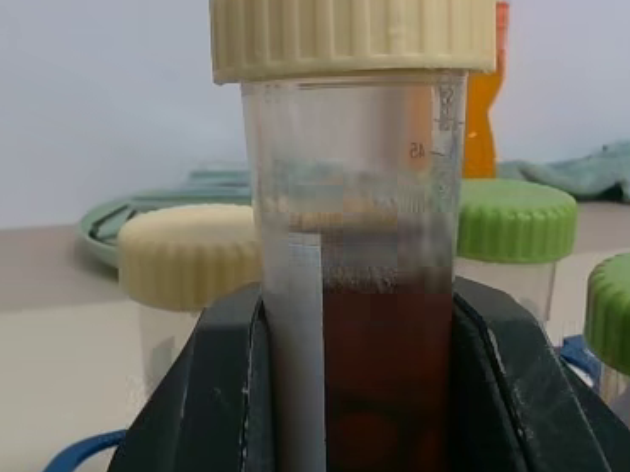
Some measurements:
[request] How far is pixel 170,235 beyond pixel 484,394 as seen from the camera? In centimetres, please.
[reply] Around 5.3 centimetres
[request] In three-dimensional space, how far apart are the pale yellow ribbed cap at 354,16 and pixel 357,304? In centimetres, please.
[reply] Around 3.0 centimetres
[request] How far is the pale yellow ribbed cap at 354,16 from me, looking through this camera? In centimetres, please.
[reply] Around 6.7 centimetres
